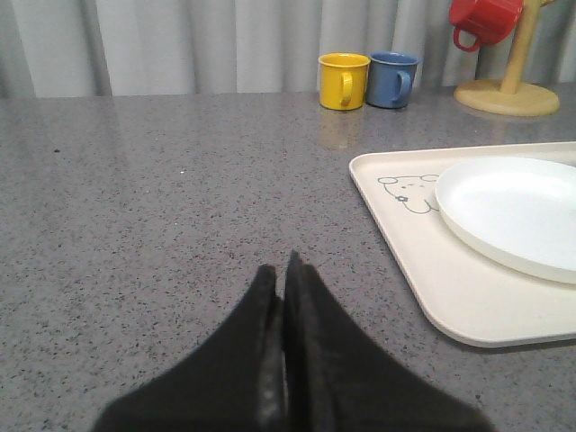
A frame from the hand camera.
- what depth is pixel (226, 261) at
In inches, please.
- 14 inches.
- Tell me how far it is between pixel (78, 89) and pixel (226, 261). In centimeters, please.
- 51 centimeters.
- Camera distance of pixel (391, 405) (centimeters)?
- 6 centimeters.
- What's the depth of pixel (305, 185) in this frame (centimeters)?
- 47 centimeters.
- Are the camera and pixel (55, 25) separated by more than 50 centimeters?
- Yes.
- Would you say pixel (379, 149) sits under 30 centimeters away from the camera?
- No.
